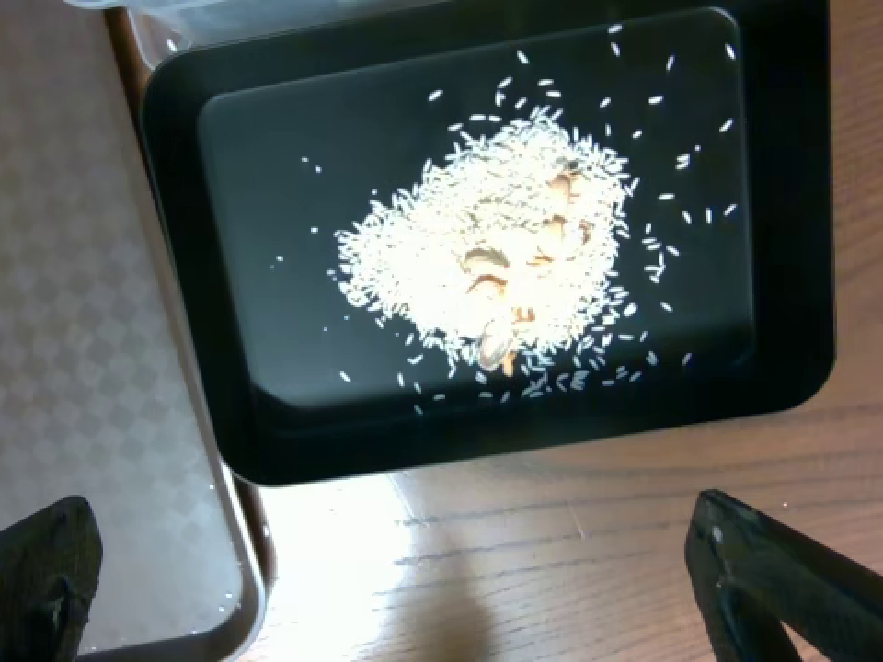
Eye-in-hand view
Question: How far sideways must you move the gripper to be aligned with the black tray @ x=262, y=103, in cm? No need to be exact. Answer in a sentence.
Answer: With respect to the gripper tips, the lateral displacement of the black tray @ x=262, y=103 is 6 centimetres to the left.

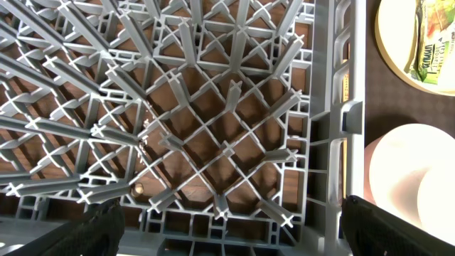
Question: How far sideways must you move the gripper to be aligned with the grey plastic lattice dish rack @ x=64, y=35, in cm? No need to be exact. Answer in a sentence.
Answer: With respect to the gripper tips, the lateral displacement of the grey plastic lattice dish rack @ x=64, y=35 is 20 centimetres to the left.

